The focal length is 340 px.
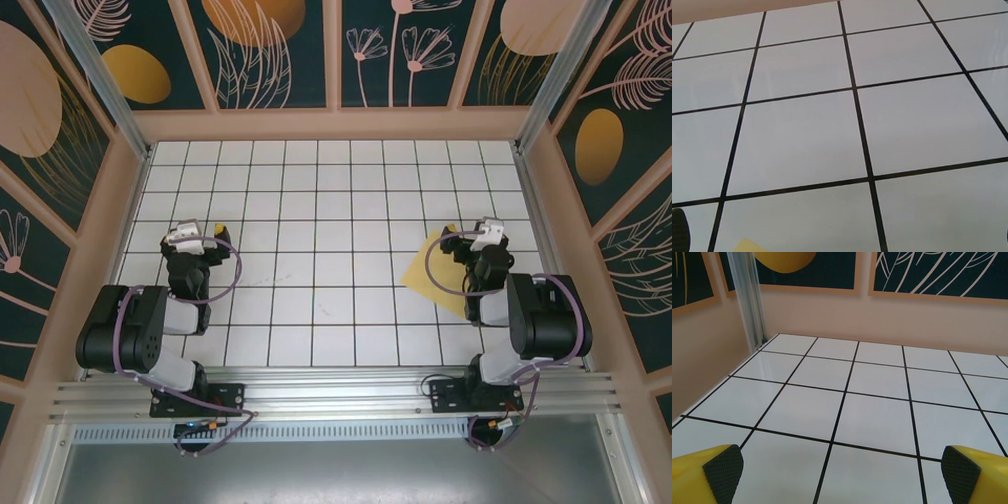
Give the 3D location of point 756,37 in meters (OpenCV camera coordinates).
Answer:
(-0.099, -0.104, 0.389)

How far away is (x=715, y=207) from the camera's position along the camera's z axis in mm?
223

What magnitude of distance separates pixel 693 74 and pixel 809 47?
0.408 ft

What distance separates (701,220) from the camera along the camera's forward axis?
21.7 centimetres

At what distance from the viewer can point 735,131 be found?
0.275m

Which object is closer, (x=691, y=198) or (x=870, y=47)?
(x=691, y=198)

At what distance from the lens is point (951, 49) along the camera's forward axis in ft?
1.065

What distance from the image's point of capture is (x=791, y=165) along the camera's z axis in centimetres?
24.2

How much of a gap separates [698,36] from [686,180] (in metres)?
0.236

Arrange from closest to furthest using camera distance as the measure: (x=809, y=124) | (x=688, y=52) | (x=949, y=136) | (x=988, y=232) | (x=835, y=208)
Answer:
(x=988, y=232), (x=835, y=208), (x=949, y=136), (x=809, y=124), (x=688, y=52)

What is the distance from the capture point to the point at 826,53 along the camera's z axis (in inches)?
13.63

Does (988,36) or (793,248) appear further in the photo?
(988,36)

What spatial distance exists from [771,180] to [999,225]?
145mm

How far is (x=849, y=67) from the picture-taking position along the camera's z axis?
1.059 ft

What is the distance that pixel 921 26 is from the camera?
1.199 ft

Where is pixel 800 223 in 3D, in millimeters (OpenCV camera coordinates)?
(-24, 59, 207)

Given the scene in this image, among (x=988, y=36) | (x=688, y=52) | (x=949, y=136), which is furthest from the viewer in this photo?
(x=688, y=52)

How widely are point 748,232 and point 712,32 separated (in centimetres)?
29.6

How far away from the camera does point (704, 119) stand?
291 mm

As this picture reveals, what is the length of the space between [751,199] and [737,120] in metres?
0.085

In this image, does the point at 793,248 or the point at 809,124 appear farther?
the point at 809,124

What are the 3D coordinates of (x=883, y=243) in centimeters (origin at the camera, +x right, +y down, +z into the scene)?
(2.4, 6.5, 19.3)

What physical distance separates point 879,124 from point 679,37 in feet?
0.989
